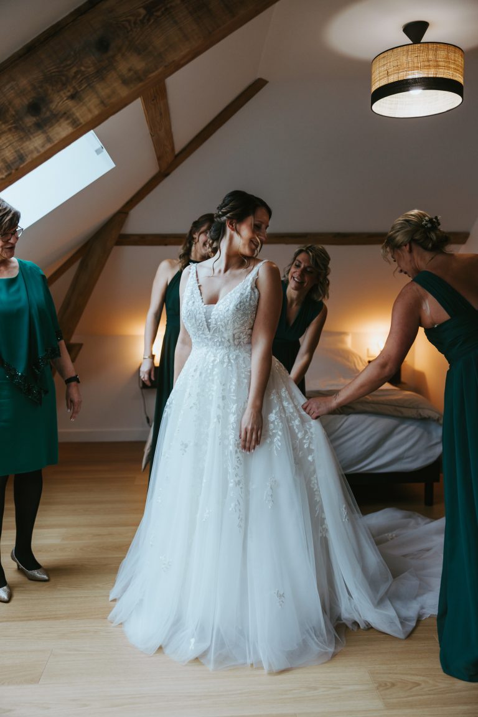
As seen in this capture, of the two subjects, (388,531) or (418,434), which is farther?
(418,434)

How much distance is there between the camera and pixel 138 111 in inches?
128

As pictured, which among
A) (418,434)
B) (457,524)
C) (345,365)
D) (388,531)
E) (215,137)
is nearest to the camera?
(457,524)

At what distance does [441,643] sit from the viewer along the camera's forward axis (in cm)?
203

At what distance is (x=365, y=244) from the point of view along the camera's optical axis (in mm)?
5441

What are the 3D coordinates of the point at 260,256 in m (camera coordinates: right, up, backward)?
(0.19, 0.88, -5.38)

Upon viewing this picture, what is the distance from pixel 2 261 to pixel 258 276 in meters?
1.06

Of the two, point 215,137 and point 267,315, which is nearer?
point 267,315

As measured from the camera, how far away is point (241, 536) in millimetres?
2100

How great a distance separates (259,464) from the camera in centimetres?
217

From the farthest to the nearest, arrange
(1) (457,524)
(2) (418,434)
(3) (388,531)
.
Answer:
1. (2) (418,434)
2. (3) (388,531)
3. (1) (457,524)

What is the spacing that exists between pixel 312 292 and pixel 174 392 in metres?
1.34

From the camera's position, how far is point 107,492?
4145 millimetres

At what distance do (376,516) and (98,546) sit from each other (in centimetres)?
149

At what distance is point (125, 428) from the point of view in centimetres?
596

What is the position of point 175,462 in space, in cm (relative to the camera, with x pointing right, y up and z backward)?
(-23, -38, -227)

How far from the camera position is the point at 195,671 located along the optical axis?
2.00m

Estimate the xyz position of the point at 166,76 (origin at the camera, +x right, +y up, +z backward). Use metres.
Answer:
(-0.25, 0.98, -2.14)

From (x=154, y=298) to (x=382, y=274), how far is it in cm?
304

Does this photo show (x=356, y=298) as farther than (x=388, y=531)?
Yes

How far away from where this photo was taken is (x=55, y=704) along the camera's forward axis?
1837mm

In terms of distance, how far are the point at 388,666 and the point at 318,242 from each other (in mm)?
3907

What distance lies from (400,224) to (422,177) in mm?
3075
